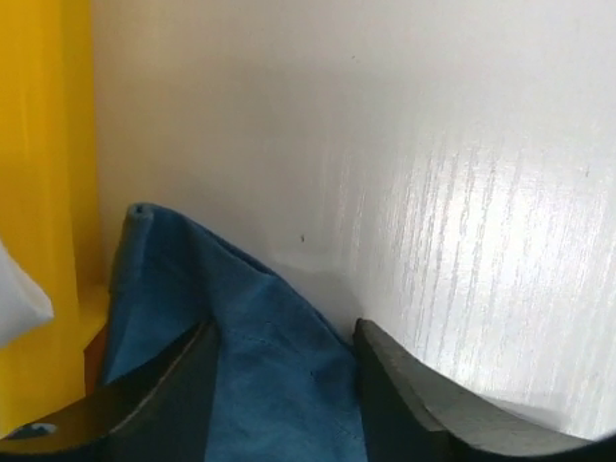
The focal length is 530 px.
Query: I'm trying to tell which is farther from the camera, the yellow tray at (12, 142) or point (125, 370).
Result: point (125, 370)
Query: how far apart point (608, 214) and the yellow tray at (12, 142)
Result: 0.142 m
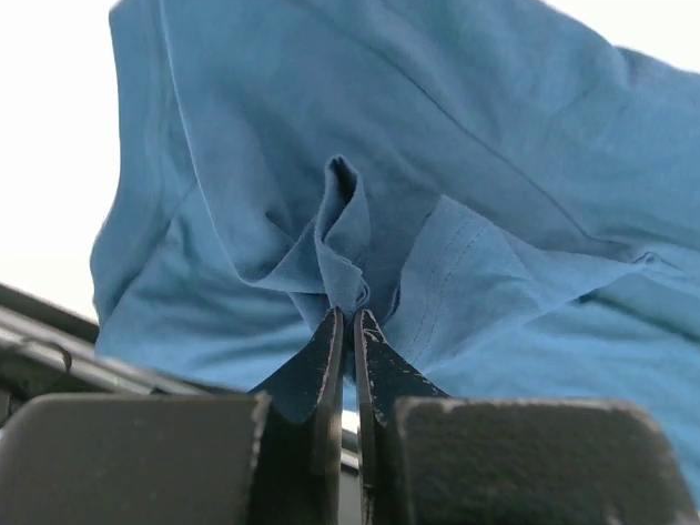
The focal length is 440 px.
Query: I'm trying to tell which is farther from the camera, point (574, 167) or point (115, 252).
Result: point (115, 252)
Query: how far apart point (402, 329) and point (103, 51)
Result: 0.212 m
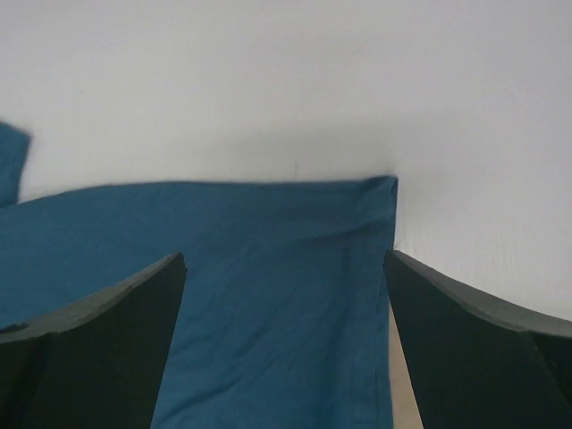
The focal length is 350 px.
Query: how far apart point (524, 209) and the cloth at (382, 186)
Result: 0.129 m
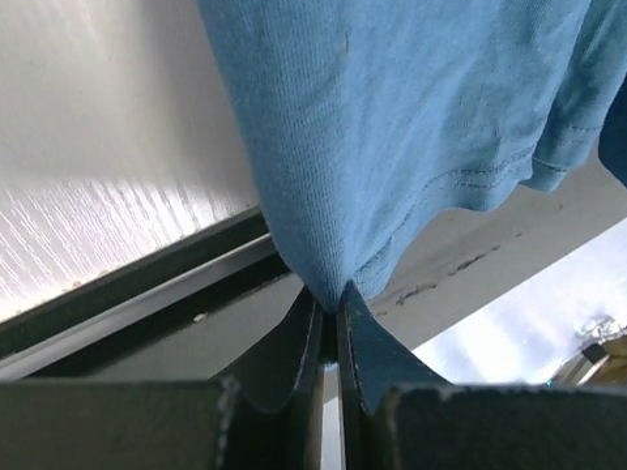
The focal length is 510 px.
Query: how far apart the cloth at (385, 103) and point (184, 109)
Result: 0.048 m
